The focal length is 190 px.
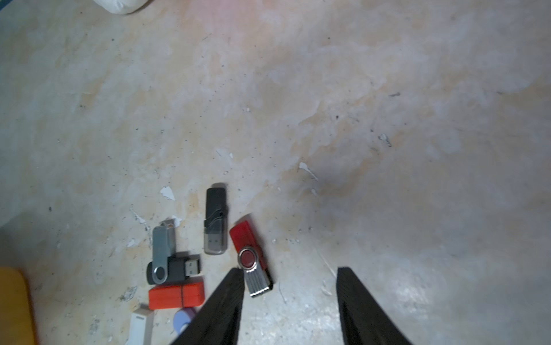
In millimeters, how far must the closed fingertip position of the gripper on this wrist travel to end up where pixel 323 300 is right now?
74

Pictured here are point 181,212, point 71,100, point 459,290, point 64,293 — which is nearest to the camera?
point 459,290

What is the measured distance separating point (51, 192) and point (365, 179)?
37.2 cm

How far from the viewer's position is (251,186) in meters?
0.176

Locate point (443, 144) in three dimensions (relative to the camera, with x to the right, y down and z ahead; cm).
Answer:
(11.9, -1.7, 14.2)

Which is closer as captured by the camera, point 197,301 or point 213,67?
point 197,301

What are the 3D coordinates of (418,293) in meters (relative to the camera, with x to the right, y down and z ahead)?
(0.095, 0.080, 0.133)

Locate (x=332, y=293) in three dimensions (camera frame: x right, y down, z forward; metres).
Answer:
(0.040, 0.088, 0.147)

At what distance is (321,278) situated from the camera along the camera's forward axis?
5.93 inches

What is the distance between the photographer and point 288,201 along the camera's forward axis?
16.5 centimetres

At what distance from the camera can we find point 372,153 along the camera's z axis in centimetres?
15.3

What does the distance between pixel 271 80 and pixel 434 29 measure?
138mm

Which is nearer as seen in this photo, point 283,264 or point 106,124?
point 283,264

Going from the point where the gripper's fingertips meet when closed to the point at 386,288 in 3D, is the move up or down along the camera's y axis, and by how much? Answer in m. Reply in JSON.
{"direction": "down", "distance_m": 0.029}

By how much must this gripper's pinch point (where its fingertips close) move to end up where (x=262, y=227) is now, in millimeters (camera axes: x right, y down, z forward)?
(-21, -4, 74)

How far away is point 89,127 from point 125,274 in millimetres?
175

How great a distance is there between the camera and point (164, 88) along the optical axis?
21.9 centimetres

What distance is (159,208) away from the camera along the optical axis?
199mm

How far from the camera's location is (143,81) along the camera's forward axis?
229 mm

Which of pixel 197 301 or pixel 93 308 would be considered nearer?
pixel 197 301

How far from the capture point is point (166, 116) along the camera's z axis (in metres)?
0.212

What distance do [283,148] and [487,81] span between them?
0.157 meters

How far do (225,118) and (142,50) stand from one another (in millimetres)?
150

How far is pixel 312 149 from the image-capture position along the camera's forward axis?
16.6 centimetres

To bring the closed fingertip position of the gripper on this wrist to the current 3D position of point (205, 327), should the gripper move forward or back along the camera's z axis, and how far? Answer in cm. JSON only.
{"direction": "back", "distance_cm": 3.5}

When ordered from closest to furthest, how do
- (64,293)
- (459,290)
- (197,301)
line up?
(459,290) < (197,301) < (64,293)

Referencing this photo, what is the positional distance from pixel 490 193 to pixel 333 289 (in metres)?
0.124
